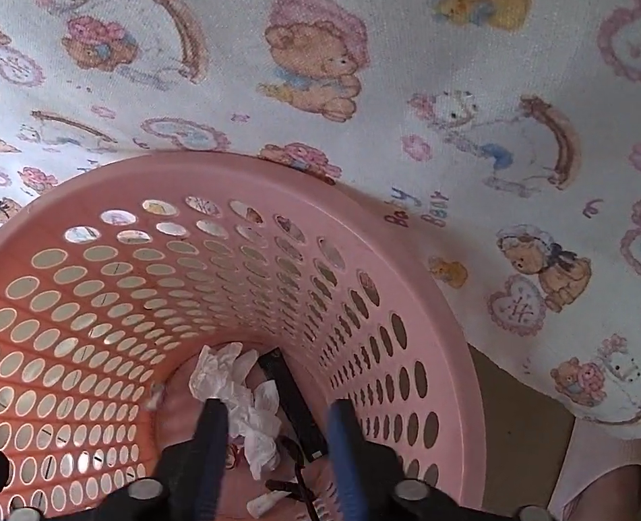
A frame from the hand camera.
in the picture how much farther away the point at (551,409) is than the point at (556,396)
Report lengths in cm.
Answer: 17.0 centimetres.
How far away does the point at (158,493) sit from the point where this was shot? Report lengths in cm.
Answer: 6.7 centimetres.
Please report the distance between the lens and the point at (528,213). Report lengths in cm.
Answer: 12.1 centimetres.
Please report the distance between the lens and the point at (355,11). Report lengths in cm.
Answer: 7.1 centimetres.
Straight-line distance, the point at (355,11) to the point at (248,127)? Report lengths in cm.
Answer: 7.0 centimetres.
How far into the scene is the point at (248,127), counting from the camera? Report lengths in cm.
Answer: 13.4 centimetres.
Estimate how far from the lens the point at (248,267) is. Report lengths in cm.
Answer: 23.5 centimetres.
